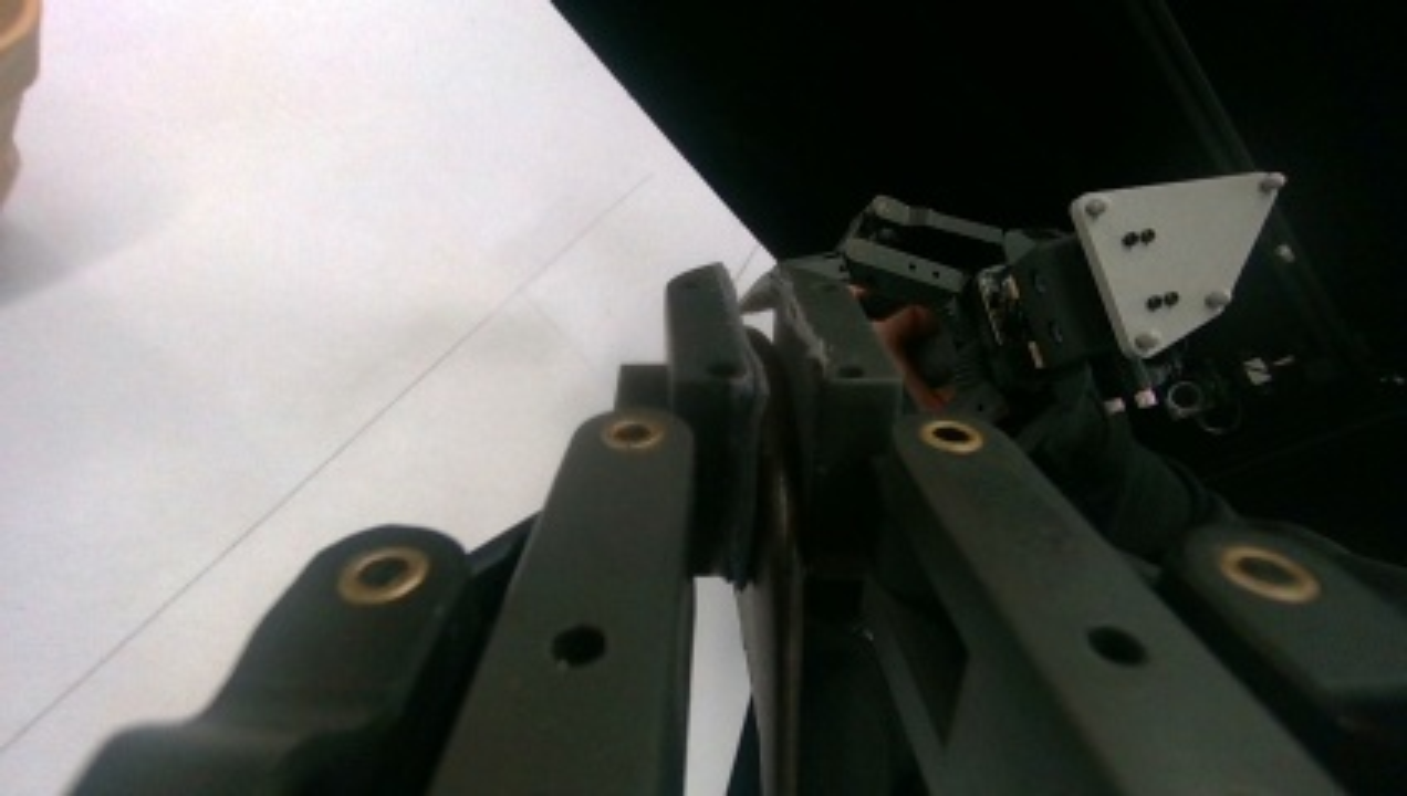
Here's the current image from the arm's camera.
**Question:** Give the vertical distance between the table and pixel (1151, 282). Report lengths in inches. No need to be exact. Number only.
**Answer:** 9

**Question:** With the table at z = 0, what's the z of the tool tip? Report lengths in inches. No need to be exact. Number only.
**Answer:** 7

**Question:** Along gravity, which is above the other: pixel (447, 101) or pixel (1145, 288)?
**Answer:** pixel (1145, 288)

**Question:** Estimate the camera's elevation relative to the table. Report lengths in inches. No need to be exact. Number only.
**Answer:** 9

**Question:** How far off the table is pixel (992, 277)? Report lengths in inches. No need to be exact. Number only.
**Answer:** 7

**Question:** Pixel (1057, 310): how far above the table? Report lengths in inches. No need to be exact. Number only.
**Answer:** 7

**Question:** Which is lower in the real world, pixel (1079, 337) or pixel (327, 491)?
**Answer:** pixel (327, 491)

